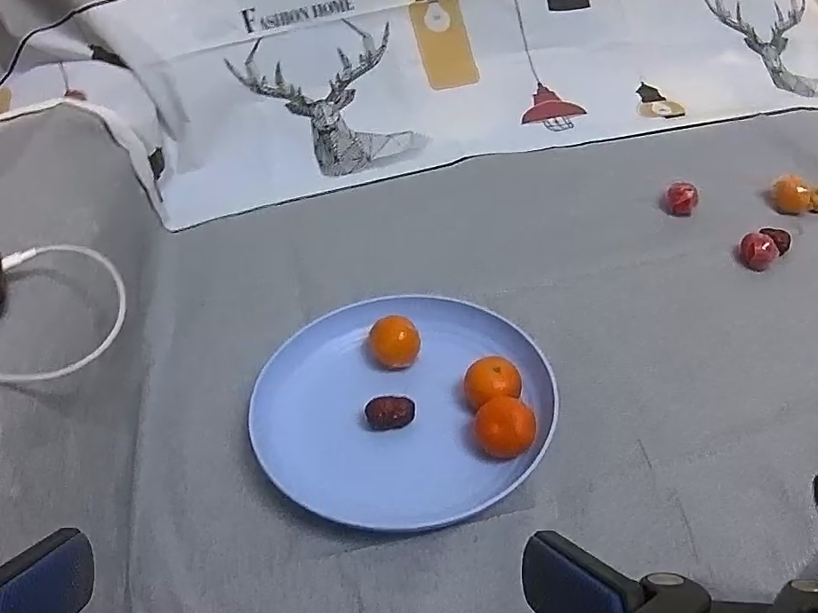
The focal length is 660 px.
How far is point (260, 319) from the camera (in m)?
0.547
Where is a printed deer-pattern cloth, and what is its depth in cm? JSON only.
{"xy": [510, 77], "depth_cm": 69.4}
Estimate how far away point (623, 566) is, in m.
0.336
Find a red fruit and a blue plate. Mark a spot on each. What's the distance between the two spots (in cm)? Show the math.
Red fruit: at (681, 199), depth ≈ 52.4 cm
Blue plate: at (324, 468), depth ≈ 41.9 cm
Offset in the image plane ≈ 39.8 cm
Depth offset = 52.4 - 41.9 = 10.5 cm
Straight-line distance = √(offset in the image plane² + depth offset²) = √(39.8² + 10.5²) = 41.2 cm
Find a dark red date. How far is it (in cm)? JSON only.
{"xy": [388, 412], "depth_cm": 42.3}
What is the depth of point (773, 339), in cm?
41.5
